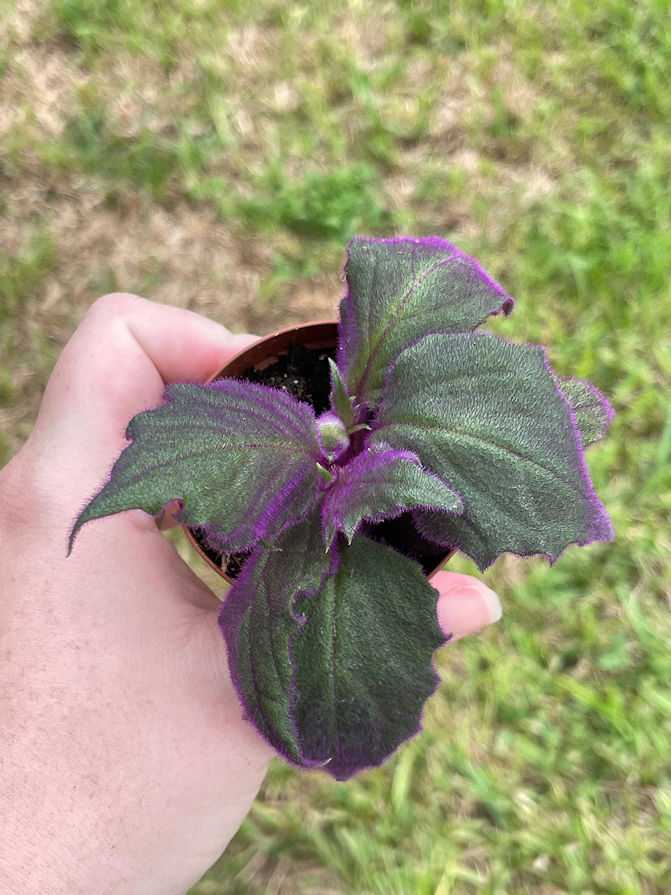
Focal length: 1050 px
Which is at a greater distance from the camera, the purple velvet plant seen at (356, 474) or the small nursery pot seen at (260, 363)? The small nursery pot.
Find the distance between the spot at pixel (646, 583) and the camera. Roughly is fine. Approx. 38 centimetres.
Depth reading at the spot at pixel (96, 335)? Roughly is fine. Approx. 29 centimetres.
